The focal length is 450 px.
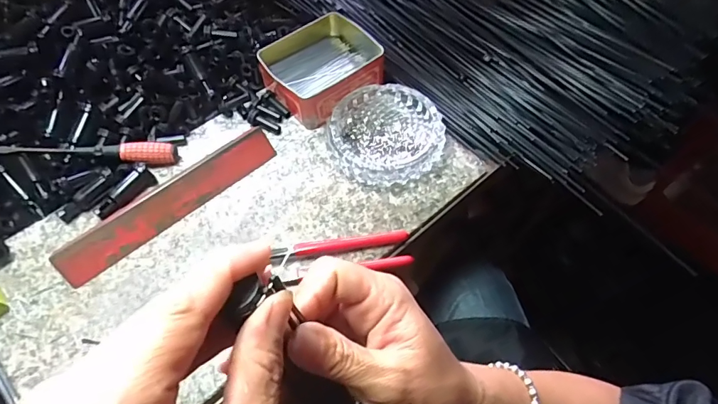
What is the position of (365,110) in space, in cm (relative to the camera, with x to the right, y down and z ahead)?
(0.7, -10.4, 51.1)

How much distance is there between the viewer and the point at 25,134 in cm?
47.7

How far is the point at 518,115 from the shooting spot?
1.660 feet

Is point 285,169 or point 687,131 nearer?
point 285,169

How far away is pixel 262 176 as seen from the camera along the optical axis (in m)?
0.480

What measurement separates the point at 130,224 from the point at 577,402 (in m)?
0.404

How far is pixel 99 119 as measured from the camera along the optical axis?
1.566ft

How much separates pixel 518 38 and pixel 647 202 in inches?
37.66

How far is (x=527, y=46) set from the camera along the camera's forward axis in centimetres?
53.1

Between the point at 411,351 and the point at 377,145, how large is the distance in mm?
304

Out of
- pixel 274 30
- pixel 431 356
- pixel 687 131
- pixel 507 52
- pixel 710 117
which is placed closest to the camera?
pixel 431 356

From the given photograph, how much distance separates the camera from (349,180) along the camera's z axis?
1.555ft

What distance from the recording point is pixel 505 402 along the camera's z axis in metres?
0.250

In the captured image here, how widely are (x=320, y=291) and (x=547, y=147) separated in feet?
1.214

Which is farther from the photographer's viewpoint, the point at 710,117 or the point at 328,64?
the point at 710,117

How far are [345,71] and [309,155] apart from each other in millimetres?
120

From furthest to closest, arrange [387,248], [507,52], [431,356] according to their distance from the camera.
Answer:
[507,52], [387,248], [431,356]

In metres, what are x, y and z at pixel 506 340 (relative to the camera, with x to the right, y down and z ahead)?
(0.170, 0.159, 0.514)

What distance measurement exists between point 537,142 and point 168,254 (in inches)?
15.75

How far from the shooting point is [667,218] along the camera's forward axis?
1206 mm

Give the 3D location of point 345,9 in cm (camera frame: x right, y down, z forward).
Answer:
(-1.7, -24.8, 57.6)

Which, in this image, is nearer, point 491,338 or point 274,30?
point 491,338

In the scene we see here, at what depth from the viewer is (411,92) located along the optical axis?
1.643 feet
